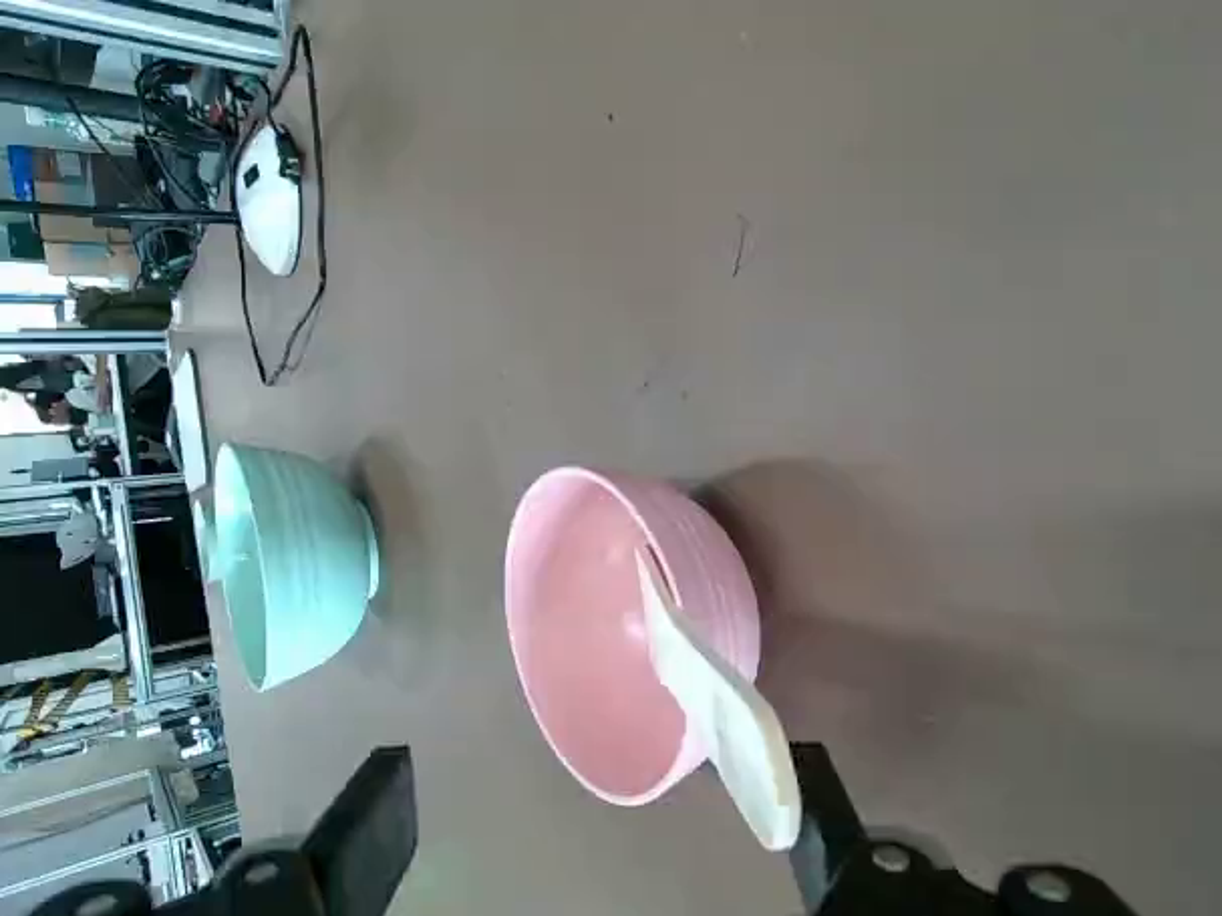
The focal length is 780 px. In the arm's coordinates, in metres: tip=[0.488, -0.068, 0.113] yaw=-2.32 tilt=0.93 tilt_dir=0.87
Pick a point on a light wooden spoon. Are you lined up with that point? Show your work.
Light wooden spoon: pixel (715, 705)
Where the gripper would land if lowered straight down: (716, 718)
Offset right in the picture ≈ 0.006 m
Offset up in the picture ≈ 0.007 m
Picture right, in the arm's axes = (cos(yaw), sin(yaw)) = (cos(-2.32), sin(-2.32)) = (-0.681, -0.732)
Picture up, in the arm's axes = (-sin(yaw), cos(yaw)) = (0.732, -0.681)
Move = offset right × picture right + offset up × picture up = 0.006 × (-0.681, -0.732) + 0.007 × (0.732, -0.681) = (0.001, -0.009) m
Target = tip + move = (0.488, -0.068) + (0.001, -0.009) = (0.489, -0.077) m
Distance to move = √(0.001² + (-0.009)²) = 0.009 m
Lined up (within 0.02 m)? 0.009 < 0.02, so yes
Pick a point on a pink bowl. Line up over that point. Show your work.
Pink bowl: pixel (606, 635)
Where the gripper would land if lowered straight down: (716, 718)
Offset right in the picture ≈ -0.141 m
Offset up in the picture ≈ -0.034 m (measured parallel to the ground, though from here the point appears above the landing spot)
Picture right, in the arm's axes = (cos(yaw), sin(yaw)) = (cos(-2.32), sin(-2.32)) = (-0.681, -0.732)
Picture up, in the arm's axes = (-sin(yaw), cos(yaw)) = (0.732, -0.681)
Move = offset right × picture right + offset up × picture up = -0.141 × (-0.681, -0.732) + (-0.034) × (0.732, -0.681) = (0.071, 0.126) m
Target = tip + move = (0.488, -0.068) + (0.071, 0.126) = (0.559, 0.058) m
Distance to move = √(0.071² + 0.126²) = 0.145 m
Already lined up (within 0.02 m)? 0.145 ≥ 0.02, so no
